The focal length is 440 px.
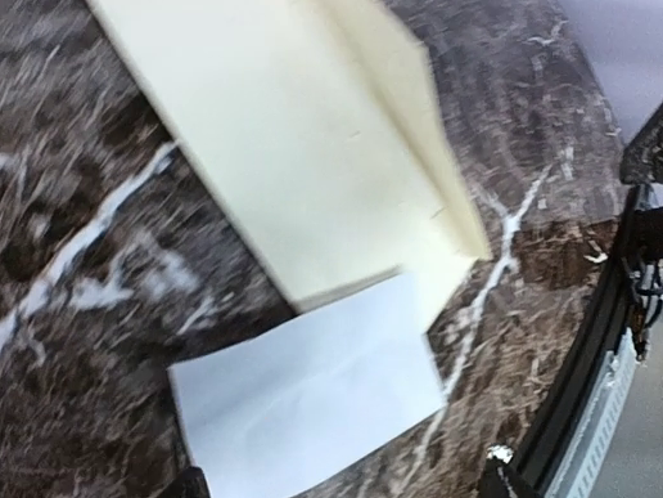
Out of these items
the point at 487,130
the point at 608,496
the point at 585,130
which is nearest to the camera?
the point at 487,130

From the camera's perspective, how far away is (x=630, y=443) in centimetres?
35.5

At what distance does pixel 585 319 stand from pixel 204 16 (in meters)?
0.346

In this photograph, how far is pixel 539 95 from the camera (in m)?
0.353

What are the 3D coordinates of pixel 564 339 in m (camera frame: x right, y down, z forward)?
(0.173, 0.067, 0.292)

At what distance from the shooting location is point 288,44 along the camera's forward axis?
0.189 meters

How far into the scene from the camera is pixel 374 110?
0.696 ft

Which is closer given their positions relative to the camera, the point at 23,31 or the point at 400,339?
the point at 23,31

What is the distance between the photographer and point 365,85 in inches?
8.36

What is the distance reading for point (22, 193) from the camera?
116 millimetres

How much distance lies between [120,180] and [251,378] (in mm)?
82

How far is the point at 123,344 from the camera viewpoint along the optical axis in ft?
0.420

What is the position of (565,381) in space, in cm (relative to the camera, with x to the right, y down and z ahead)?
(17.4, 9.8, 28.5)

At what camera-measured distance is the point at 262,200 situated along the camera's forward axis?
0.547 feet

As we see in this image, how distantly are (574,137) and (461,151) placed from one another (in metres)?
0.219

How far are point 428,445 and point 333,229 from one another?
11.3cm

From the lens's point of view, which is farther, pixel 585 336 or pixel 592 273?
pixel 592 273

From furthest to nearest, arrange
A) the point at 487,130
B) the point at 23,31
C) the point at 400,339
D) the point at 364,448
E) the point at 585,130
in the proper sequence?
the point at 585,130
the point at 487,130
the point at 400,339
the point at 364,448
the point at 23,31

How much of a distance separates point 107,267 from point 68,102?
6.0 cm

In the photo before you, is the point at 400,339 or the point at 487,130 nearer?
the point at 400,339

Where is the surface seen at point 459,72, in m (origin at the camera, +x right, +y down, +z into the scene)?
(0.087, -0.120, 0.275)

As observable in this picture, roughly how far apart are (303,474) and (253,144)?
129 mm

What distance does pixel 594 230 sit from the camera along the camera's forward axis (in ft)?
1.203
